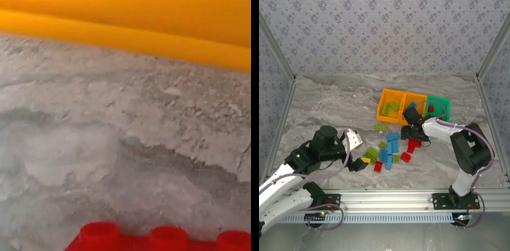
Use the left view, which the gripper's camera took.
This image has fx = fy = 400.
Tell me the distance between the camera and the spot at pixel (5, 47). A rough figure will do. approximately 4 inches
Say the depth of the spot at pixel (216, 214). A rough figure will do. approximately 4 inches
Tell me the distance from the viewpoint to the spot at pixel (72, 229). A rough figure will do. approximately 4 inches
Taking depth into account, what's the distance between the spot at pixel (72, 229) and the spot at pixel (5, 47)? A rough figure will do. approximately 2 inches
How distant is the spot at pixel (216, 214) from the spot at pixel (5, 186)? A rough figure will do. approximately 2 inches
